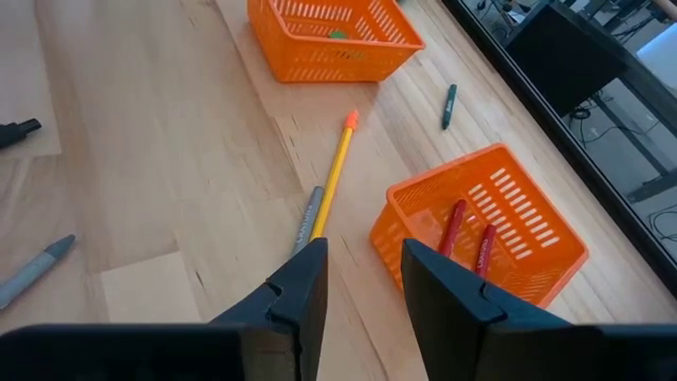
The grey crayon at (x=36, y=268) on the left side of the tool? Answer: Yes.
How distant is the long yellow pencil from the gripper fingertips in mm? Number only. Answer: 215
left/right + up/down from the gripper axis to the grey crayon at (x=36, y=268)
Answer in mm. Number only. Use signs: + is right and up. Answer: -156, -36
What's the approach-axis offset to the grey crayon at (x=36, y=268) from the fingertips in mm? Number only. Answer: 45
